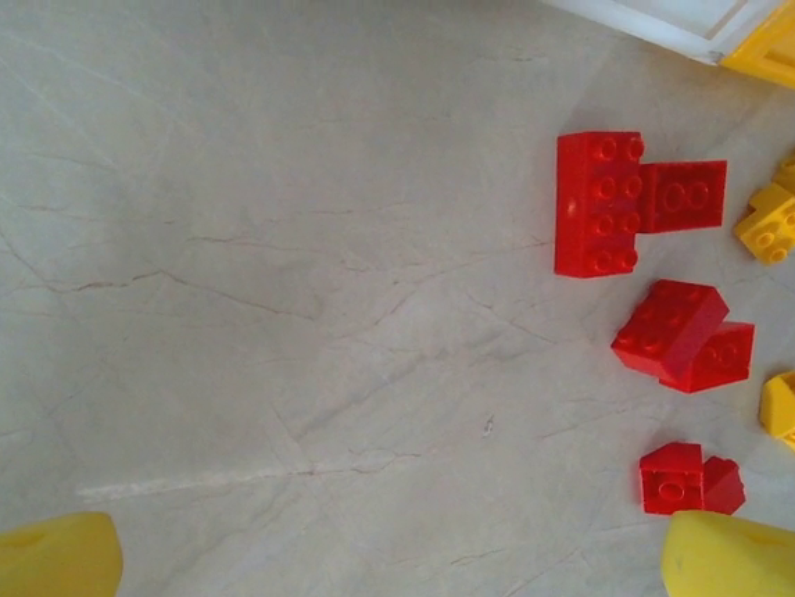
- If this photo were mirrored left-to-right, would the yellow brick at (777, 225) then appear to the right of the red lego at (598, 163)?
= no
- If the yellow brick at (777, 225) and the red lego at (598, 163) traded places, would the red lego at (598, 163) then be on the right or left of the yellow brick at (777, 225) in the photo?
= right
